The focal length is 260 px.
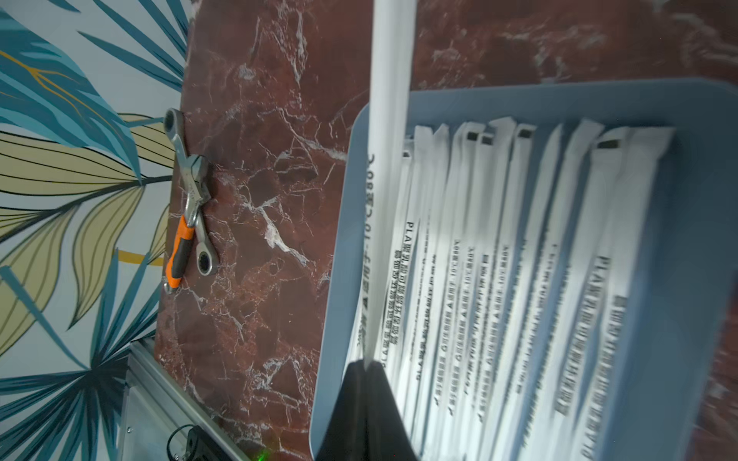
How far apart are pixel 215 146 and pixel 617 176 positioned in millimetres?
394

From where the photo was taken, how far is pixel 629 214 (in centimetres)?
13.9

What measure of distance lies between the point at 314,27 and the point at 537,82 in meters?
0.209

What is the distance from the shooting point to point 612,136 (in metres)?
0.139

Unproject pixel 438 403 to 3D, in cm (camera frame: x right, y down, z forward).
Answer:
(5.5, 11.9, 18.8)

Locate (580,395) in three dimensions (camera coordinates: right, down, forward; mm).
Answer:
(126, 91, 149)

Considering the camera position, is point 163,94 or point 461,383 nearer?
point 461,383

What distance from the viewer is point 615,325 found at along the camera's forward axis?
0.142m

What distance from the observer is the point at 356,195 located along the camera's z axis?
0.710ft

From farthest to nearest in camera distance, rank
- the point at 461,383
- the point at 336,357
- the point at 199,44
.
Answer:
the point at 199,44
the point at 336,357
the point at 461,383

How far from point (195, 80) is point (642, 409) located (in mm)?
531

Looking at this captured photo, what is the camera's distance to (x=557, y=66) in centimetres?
15.8

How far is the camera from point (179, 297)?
383mm

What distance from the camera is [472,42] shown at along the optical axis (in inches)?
7.20

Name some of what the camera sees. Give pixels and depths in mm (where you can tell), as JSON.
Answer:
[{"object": "storage box", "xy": [559, 99]}, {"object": "single straw", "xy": [389, 119]}, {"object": "straws", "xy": [498, 278], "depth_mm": 168}]

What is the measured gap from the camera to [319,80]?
0.252 m

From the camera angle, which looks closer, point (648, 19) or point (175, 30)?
point (648, 19)

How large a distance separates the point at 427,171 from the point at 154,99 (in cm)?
47.9
